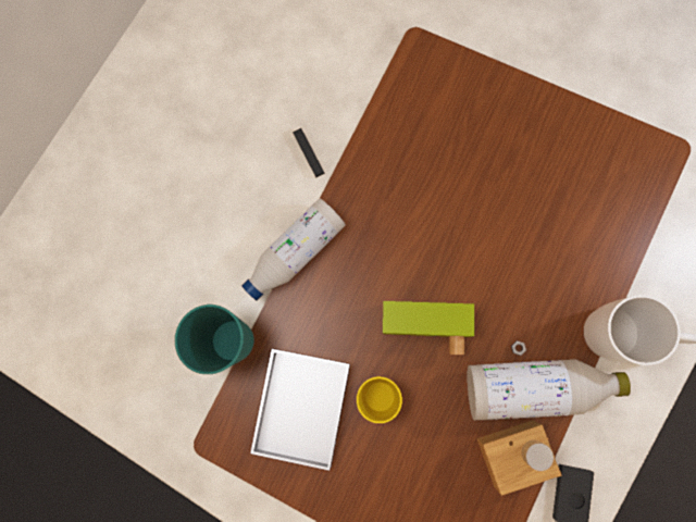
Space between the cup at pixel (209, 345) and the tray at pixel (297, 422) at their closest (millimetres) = 29
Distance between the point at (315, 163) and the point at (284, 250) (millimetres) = 142
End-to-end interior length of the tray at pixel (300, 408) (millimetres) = 129
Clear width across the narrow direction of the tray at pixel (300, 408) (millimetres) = 98
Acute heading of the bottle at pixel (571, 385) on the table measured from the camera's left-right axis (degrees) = 3
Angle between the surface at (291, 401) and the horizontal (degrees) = 0
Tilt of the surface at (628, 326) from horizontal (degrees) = 1
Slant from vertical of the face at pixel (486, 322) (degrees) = 90
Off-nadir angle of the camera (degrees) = 10
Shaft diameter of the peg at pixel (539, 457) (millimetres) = 31
